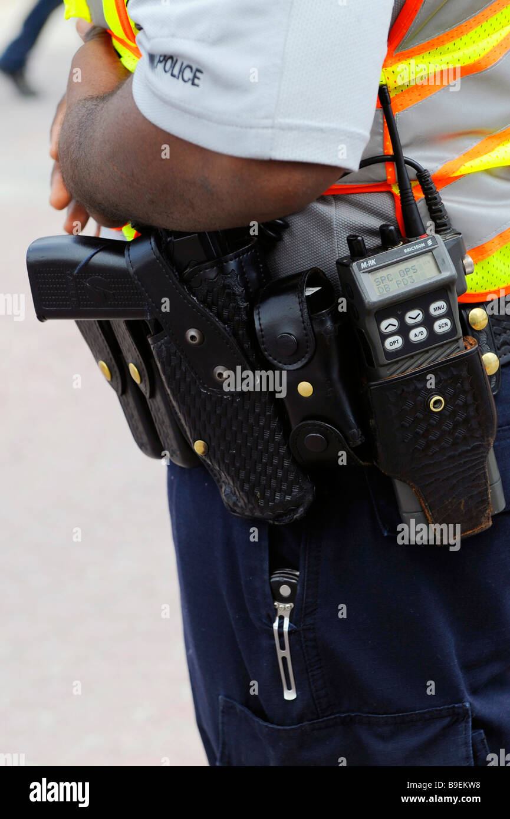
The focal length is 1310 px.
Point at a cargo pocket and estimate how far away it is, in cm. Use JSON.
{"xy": [348, 739], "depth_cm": 90.7}
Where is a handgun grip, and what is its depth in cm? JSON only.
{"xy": [82, 280], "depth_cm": 85.7}
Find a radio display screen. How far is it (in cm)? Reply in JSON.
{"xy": [404, 273], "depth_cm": 80.8}
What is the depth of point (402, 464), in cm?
83.2
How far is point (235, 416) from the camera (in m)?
0.852
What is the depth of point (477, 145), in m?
0.842
